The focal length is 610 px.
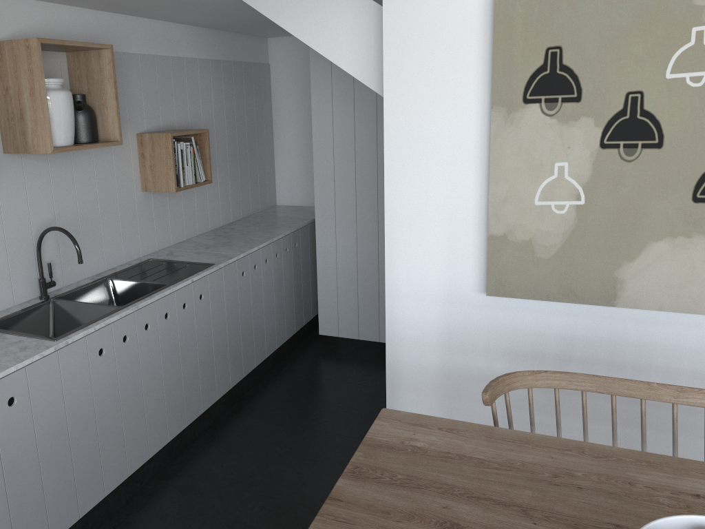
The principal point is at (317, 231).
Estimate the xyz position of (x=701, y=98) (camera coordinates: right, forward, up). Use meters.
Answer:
(1.36, 2.16, 0.47)

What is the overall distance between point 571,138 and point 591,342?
0.86 metres

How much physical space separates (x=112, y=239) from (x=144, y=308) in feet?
2.50

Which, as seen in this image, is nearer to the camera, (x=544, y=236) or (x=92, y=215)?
(x=544, y=236)

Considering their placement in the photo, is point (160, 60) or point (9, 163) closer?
point (9, 163)

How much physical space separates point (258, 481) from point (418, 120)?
1853 millimetres

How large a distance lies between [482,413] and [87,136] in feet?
7.49

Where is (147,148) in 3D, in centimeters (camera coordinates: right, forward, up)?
(-100, 357, 49)

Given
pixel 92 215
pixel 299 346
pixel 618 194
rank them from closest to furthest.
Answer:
pixel 618 194 < pixel 92 215 < pixel 299 346

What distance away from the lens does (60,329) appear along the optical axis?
286cm

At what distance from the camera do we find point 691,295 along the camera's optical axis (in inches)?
90.7

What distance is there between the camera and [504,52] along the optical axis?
2376 mm

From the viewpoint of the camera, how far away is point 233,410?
3.60 metres

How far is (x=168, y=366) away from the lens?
9.97ft

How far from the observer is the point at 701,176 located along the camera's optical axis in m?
2.21

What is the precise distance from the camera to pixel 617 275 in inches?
94.0

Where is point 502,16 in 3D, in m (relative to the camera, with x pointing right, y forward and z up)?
(0.71, 2.35, 0.83)

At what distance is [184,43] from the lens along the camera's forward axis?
399 cm

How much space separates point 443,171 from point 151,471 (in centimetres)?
199

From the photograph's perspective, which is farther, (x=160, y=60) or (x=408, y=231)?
(x=160, y=60)

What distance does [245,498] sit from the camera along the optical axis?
110 inches

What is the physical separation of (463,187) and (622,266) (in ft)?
2.28

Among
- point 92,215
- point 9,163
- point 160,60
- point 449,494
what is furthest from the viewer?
point 160,60
